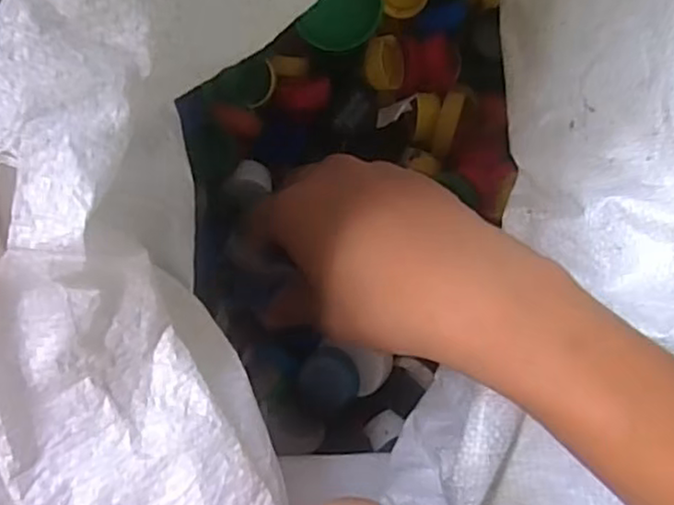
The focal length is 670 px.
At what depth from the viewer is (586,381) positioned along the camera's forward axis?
21.4cm

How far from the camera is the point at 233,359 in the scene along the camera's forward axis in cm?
21.2

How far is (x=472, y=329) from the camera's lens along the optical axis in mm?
224

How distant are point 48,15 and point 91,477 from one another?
113mm

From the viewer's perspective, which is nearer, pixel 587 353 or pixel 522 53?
pixel 587 353

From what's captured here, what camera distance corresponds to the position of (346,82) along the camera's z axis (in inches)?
14.78

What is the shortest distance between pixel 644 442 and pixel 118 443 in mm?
157

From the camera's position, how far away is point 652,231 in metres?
0.27

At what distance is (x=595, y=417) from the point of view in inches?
8.42

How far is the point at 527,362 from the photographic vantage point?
22.0cm

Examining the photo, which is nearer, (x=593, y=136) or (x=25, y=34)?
(x=25, y=34)

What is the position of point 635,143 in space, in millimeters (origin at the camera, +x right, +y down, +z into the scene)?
(130, -47, 292)

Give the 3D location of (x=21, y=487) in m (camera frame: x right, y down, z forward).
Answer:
(-0.079, 0.059, 0.168)

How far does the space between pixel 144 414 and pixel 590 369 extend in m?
0.14

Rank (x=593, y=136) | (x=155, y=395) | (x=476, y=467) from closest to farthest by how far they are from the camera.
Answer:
1. (x=155, y=395)
2. (x=476, y=467)
3. (x=593, y=136)

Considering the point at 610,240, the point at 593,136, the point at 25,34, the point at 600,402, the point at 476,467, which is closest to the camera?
the point at 25,34

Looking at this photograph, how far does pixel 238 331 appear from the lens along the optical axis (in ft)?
1.10

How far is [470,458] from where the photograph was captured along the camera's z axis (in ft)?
0.81

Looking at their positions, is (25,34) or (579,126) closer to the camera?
(25,34)

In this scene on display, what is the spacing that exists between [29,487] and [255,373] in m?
0.17

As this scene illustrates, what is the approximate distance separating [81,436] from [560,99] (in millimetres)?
267

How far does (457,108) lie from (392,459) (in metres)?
0.20

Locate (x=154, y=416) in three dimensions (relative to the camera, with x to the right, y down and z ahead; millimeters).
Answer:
(-50, 45, 182)
